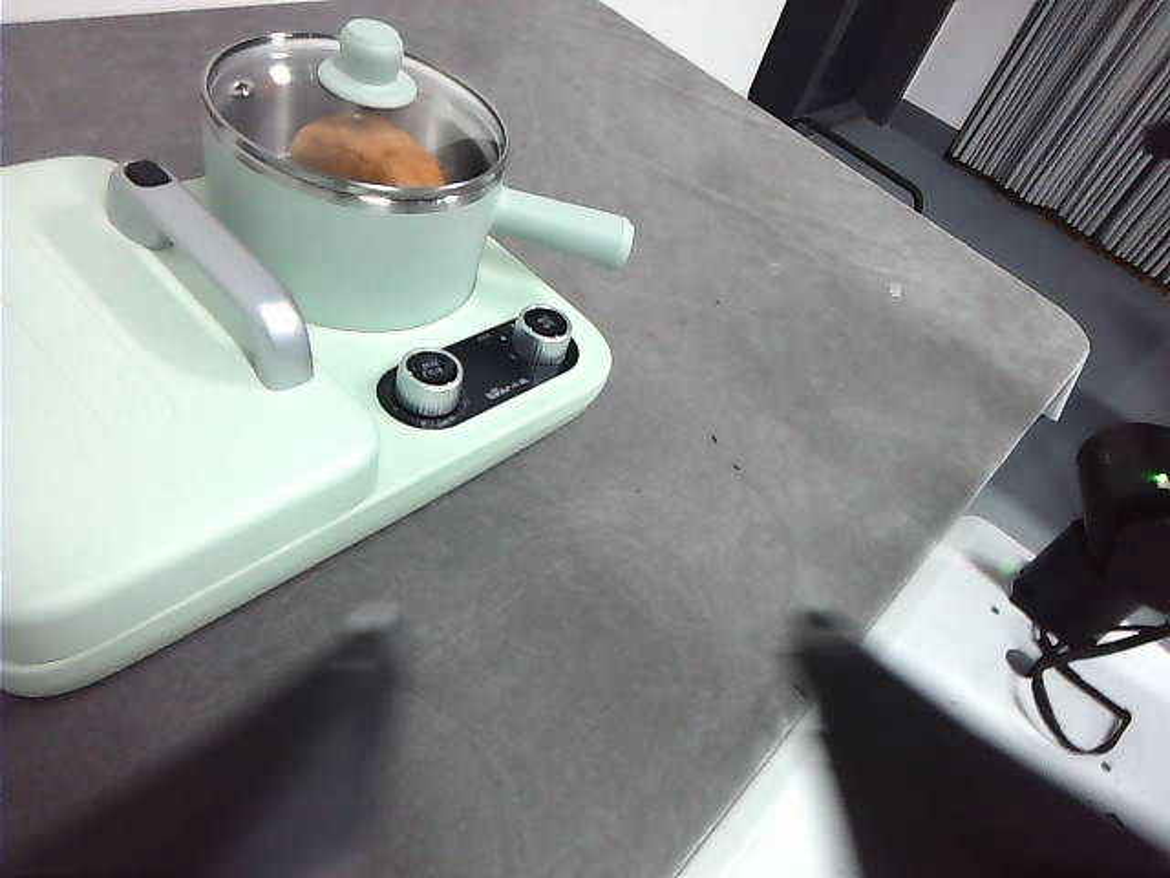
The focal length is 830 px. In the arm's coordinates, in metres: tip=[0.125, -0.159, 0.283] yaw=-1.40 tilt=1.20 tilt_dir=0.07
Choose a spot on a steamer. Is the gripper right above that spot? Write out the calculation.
Steamer: at (359, 247)
Spot straight below the gripper: below the image
Error right in the image ~ -0.090 m
Error up in the image ~ 0.302 m
Image right, in the arm's axes = (cos(yaw), sin(yaw)) = (cos(-1.40), sin(-1.40)) = (0.170, -0.985)
Image up, in the arm's axes = (-sin(yaw), cos(yaw)) = (0.985, 0.170)
Move = error right * image right + error up * image up = -0.090 * (0.170, -0.985) + 0.302 * (0.985, 0.170) = (0.282, 0.140) m
Target = tip + move = (0.125, -0.159) + (0.282, 0.140) = (0.407, -0.019) m
Distance to move = sqrt(0.282**2 + 0.140**2) = 0.315 m
Lined up (within 0.02 m)? 0.315 >= 0.02, so no
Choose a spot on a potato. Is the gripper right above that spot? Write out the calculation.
Potato: at (366, 154)
Spot straight below the gripper: below the image
Error right in the image ~ -0.097 m
Error up in the image ~ 0.345 m
Image right, in the arm's axes = (cos(yaw), sin(yaw)) = (cos(-1.40), sin(-1.40)) = (0.170, -0.985)
Image up, in the arm's axes = (-sin(yaw), cos(yaw)) = (0.985, 0.170)
Move = error right * image right + error up * image up = -0.097 * (0.170, -0.985) + 0.345 * (0.985, 0.170) = (0.323, 0.154) m
Target = tip + move = (0.125, -0.159) + (0.323, 0.154) = (0.448, -0.005) m
Distance to move = sqrt(0.323**2 + 0.154**2) = 0.358 m
Lined up (within 0.02 m)? 0.358 >= 0.02, so no
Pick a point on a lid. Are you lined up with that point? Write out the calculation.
Lid: at (355, 105)
Spot straight below the gripper: below the image
Error right in the image ~ -0.106 m
Error up in the image ~ 0.357 m
Image right, in the arm's axes = (cos(yaw), sin(yaw)) = (cos(-1.40), sin(-1.40)) = (0.170, -0.985)
Image up, in the arm's axes = (-sin(yaw), cos(yaw)) = (0.985, 0.170)
Move = error right * image right + error up * image up = -0.106 * (0.170, -0.985) + 0.357 * (0.985, 0.170) = (0.334, 0.165) m
Target = tip + move = (0.125, -0.159) + (0.334, 0.165) = (0.459, 0.006) m
Distance to move = sqrt(0.334**2 + 0.165**2) = 0.373 m
Lined up (within 0.02 m)? 0.373 >= 0.02, so no
